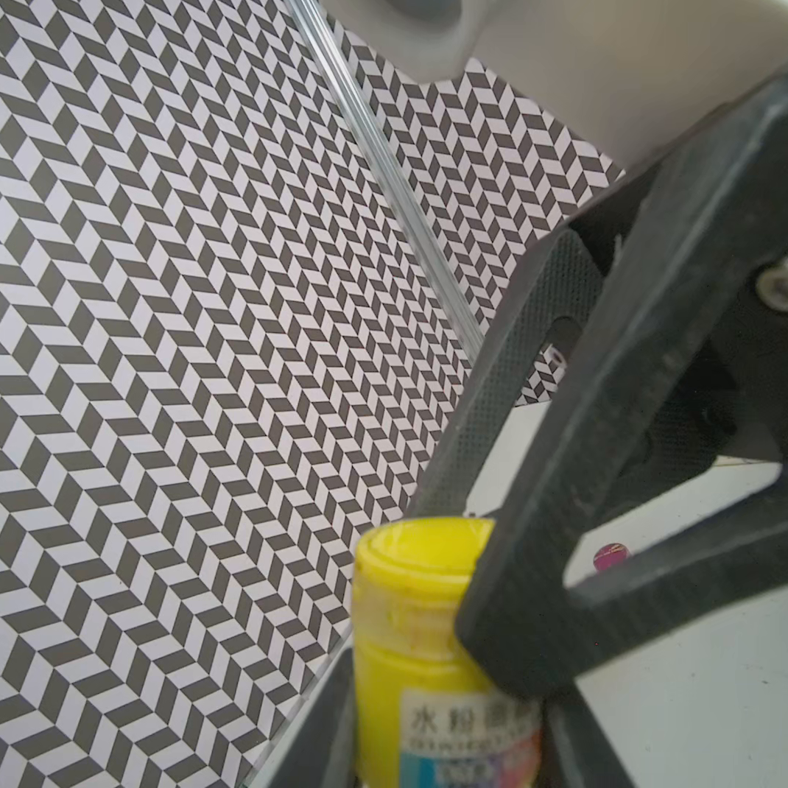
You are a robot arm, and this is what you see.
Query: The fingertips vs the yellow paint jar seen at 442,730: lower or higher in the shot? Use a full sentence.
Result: In the shot, the fingertips appear higher than the yellow paint jar seen at 442,730.
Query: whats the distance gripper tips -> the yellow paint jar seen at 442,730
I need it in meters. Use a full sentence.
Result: The straight-line distance between the gripper tips and the yellow paint jar seen at 442,730 is 0.019 meters.
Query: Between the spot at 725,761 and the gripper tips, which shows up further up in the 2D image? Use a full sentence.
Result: In the 2D image, the gripper tips appear further up.
